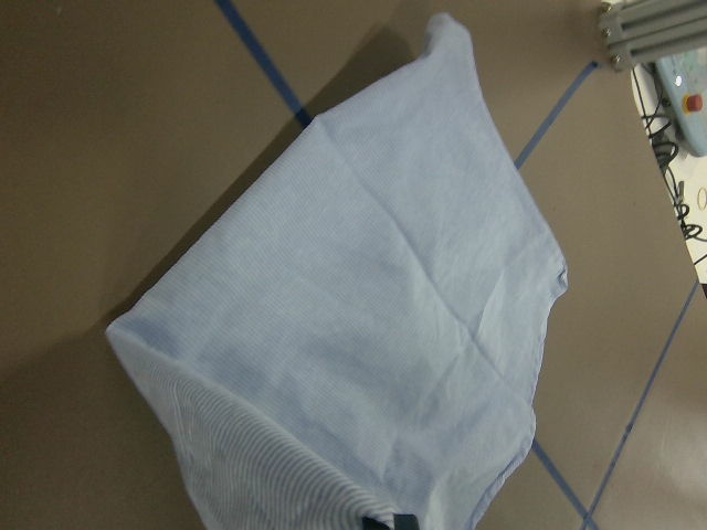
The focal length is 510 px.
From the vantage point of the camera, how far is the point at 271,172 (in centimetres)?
34.3

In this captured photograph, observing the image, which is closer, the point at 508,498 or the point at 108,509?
the point at 108,509

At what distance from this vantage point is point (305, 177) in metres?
0.353

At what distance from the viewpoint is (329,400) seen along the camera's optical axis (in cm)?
38.1

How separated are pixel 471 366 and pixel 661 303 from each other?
396 millimetres

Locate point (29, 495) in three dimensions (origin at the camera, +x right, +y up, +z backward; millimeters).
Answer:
(-172, -120, -270)

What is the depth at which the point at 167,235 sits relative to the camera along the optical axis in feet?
1.008

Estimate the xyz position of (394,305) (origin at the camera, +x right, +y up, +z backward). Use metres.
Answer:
(0.033, -0.030, -0.414)

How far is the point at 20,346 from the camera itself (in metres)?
0.266

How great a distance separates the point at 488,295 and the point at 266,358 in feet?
0.756

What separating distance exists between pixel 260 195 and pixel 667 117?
33.83 inches

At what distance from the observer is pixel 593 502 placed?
62.0cm

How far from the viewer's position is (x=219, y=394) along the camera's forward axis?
0.225 meters

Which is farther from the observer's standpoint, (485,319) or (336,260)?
(485,319)

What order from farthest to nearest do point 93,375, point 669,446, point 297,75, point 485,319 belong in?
point 669,446 → point 485,319 → point 297,75 → point 93,375

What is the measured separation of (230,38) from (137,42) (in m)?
0.058

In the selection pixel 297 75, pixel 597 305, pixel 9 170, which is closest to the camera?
pixel 9 170

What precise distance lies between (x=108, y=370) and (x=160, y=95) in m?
0.162

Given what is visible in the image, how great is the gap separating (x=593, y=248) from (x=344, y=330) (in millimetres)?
359

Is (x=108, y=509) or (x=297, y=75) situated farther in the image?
(x=297, y=75)

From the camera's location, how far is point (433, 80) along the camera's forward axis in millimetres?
392

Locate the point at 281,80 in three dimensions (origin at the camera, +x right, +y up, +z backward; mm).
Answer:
(-49, 127, -348)

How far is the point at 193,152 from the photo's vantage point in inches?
12.39
